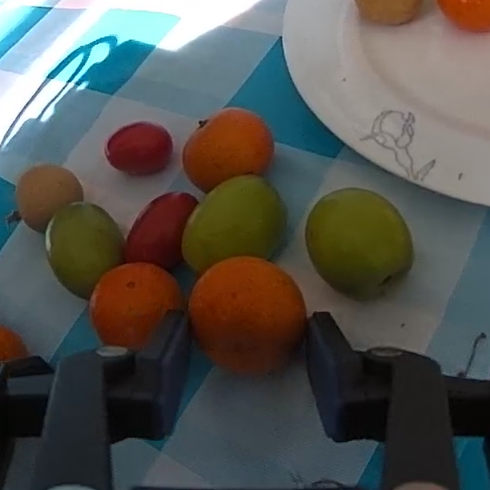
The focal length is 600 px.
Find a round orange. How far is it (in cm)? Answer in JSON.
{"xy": [130, 299], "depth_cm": 17.2}
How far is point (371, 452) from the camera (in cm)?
14.7
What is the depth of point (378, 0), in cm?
22.4
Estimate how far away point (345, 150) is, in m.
0.21
